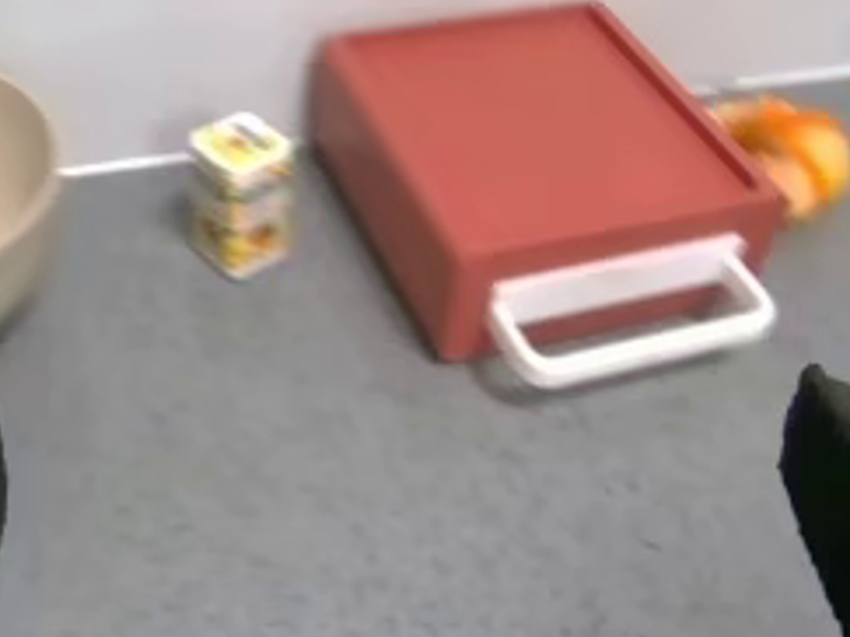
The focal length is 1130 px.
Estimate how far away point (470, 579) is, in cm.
53.1
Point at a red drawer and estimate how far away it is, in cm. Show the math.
Pixel: (554, 162)
Edge pixels: (352, 214), (702, 101)
Size in pixels = √((702 − 352)² + (214 − 101)²) = 368 px
Actual size ≈ 21.5 cm
Depth = focal length × actual size / size in pixels = 1130 × 21.5 / 368 = 66.0 cm
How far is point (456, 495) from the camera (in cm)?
56.1
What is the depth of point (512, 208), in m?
0.593
